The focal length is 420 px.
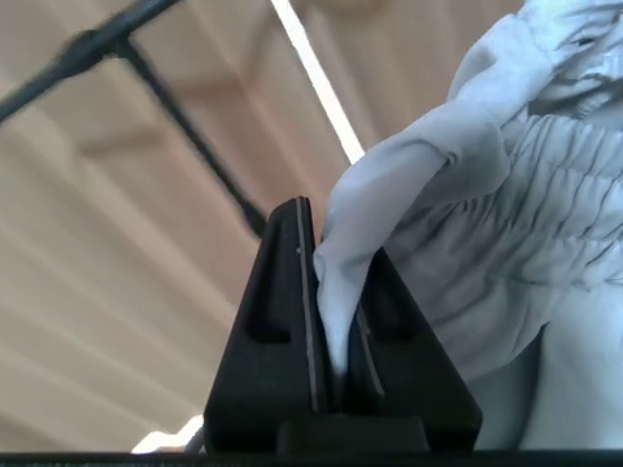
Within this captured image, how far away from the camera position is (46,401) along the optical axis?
45.45 inches

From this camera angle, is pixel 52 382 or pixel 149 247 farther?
pixel 52 382

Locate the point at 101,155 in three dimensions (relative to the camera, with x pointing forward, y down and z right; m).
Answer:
(0.661, -0.127, -0.339)

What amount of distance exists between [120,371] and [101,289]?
338 mm

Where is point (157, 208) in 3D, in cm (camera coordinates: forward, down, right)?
(74.0, -4.6, -27.5)

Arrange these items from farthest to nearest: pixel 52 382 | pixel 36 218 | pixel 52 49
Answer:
1. pixel 52 382
2. pixel 36 218
3. pixel 52 49

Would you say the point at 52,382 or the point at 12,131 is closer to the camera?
the point at 12,131

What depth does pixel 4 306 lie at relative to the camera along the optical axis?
0.869 metres

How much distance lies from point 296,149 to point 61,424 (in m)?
1.178

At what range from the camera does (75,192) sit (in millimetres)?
728

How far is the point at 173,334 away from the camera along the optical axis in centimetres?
99.1

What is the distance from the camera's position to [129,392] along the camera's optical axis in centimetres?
115.6

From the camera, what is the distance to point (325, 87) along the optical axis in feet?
2.061

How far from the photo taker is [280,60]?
0.589m

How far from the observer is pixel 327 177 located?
2.546ft

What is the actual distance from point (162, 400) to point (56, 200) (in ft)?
2.357

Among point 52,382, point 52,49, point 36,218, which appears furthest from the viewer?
point 52,382

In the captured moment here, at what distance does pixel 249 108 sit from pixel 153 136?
16.3cm

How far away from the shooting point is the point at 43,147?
2.122 ft

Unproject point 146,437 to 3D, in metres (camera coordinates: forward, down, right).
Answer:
(1.348, 0.669, -0.542)

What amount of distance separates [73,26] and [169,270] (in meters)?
0.467

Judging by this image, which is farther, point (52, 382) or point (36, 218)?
point (52, 382)

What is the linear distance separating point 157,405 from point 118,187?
2.597ft
